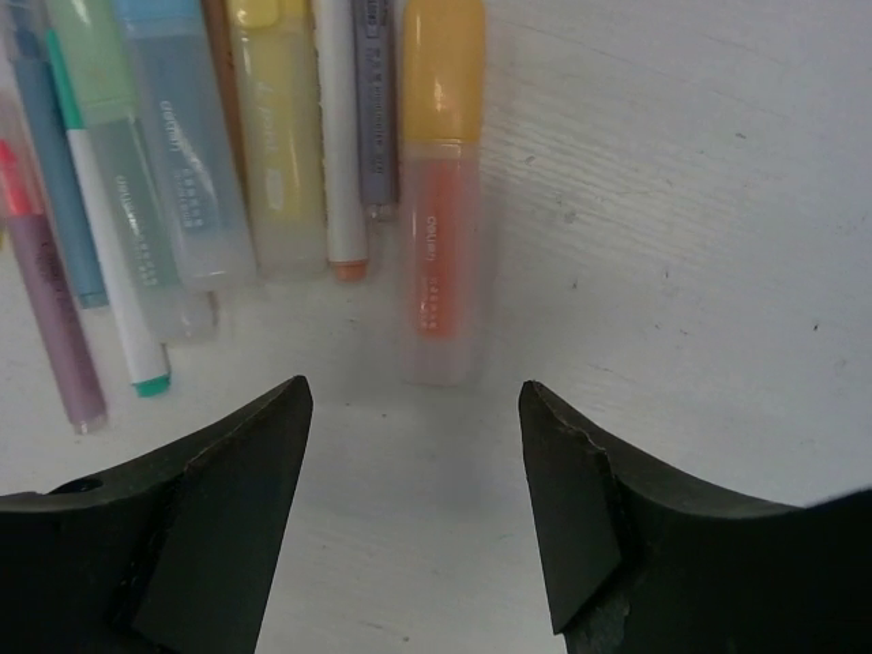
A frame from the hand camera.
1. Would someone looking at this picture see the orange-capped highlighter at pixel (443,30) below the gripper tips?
nope
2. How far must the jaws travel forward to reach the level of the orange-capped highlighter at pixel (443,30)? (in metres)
0.081 m
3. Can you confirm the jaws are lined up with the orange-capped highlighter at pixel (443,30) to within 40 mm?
nope
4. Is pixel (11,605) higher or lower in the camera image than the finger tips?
lower
